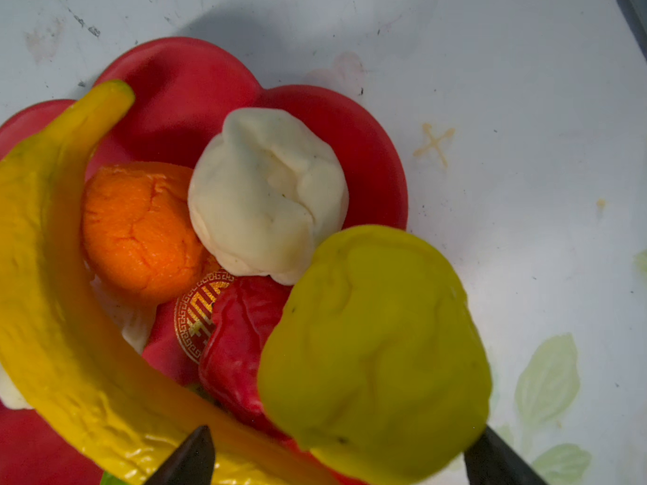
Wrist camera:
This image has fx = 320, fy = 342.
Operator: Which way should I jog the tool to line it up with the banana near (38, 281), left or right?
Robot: left
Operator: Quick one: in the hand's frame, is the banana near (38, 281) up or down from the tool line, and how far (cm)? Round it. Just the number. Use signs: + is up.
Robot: 3
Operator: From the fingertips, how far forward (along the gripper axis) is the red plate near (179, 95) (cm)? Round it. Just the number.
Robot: 11
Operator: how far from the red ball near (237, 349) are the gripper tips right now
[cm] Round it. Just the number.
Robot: 6
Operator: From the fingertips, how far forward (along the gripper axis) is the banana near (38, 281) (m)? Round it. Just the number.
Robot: 0.04
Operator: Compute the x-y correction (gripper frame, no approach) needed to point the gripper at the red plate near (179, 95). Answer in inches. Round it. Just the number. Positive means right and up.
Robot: -3, 3
